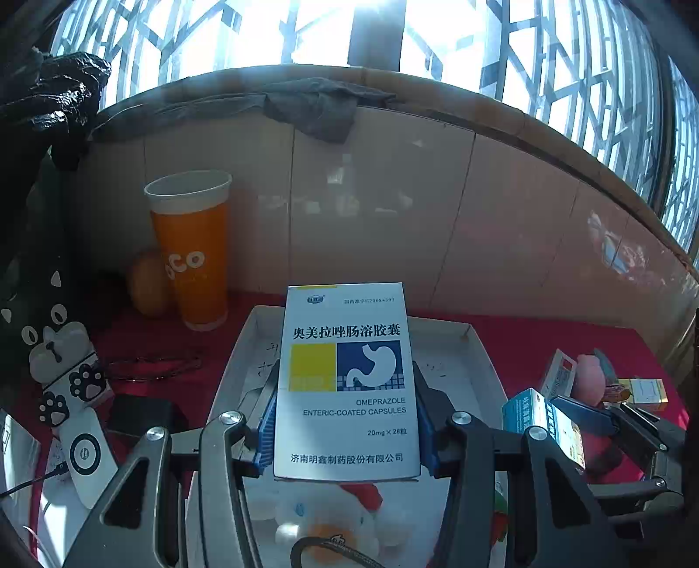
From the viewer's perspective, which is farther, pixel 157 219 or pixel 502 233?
pixel 502 233

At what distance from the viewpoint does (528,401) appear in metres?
0.118

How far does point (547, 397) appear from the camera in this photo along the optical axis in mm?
222

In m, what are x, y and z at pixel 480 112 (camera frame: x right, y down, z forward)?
(0.168, -0.229, 0.245)

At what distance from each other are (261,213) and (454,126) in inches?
9.47

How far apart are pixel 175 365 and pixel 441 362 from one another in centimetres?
29.4

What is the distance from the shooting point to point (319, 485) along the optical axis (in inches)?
5.69

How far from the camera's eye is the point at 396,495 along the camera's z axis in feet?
0.555

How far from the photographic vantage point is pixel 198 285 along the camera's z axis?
241mm

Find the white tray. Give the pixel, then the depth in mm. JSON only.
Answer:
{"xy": [473, 349], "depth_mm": 280}

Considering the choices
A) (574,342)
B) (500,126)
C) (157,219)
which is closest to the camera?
(157,219)

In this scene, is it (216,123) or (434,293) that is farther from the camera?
(434,293)

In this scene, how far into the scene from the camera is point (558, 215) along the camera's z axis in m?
0.286

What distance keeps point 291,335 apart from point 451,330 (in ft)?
0.793

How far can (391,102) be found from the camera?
0.236 m

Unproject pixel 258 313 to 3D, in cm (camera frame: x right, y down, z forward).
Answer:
(-9.2, 1.8, 27.5)

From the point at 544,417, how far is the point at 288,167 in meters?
0.308

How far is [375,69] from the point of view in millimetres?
224
